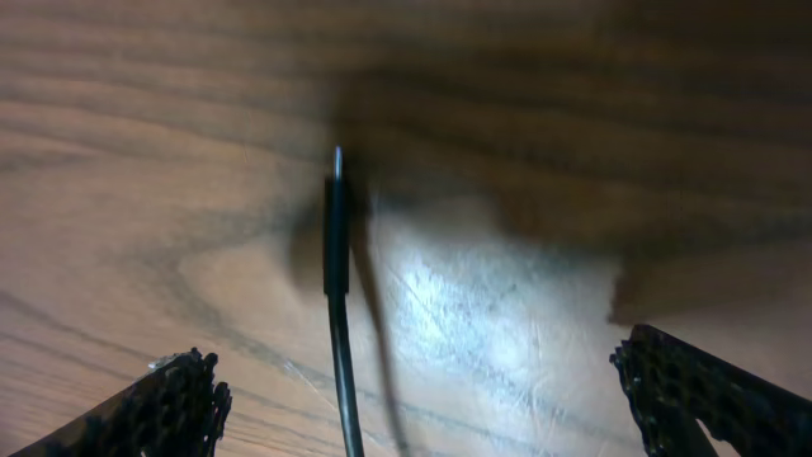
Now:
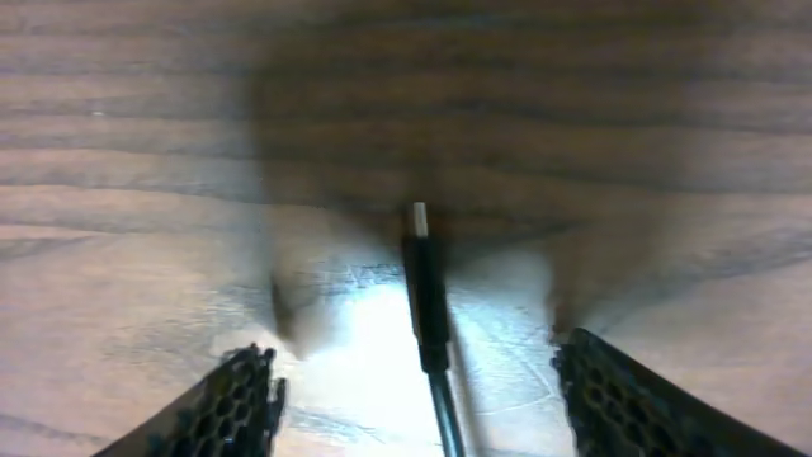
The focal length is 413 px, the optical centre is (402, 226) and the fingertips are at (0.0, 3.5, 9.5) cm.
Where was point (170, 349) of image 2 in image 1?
[149, 263]
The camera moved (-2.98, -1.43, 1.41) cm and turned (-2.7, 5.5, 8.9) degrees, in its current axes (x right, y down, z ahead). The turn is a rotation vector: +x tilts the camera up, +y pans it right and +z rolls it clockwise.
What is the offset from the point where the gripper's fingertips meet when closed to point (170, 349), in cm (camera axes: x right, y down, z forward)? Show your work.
Match in image 1: (149, 263)
Lens distortion: small
Corrected for the turn = (149, 263) rotated by (2.7, -5.5, -8.9) degrees = (101, 289)
Shift in x = 101 - 170 = -69 px
Pixels from centre = 101 - 402 = -301 px
Depth = (focal length * move right - pixels from centre * move ahead) / shift = (413 * (-2.98) - (-301) * 1.41) / (-69) = (-1230.74 - (-424.41)) / (-69) = -806.33 / (-69) = 11.7 cm
Right of the camera = (x - centre x) * depth / focal length = (170 - 402) * 11.7 / 413 = -6.6 cm
Down from the camera = (y - centre y) * depth / focal length = (349 - 226) * 11.7 / 413 = 3.5 cm
Offset = (right, down, depth) - fingertips = (-6.6, 3.5, 11.7) - (0.0, 3.5, 9.5) = (-6.6, 0.0, 2.2) cm
Between the fingers? no
